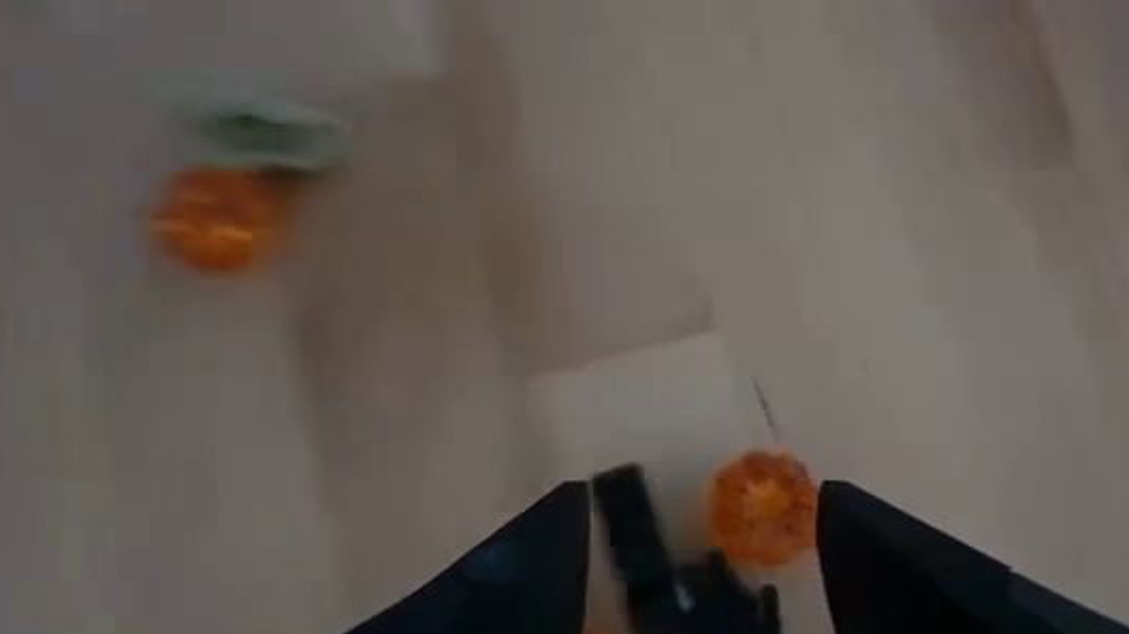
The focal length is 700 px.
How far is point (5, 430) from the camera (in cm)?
15.3
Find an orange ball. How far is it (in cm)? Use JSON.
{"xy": [762, 492], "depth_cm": 14.4}
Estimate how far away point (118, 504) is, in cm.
15.0
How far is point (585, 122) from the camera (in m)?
0.164
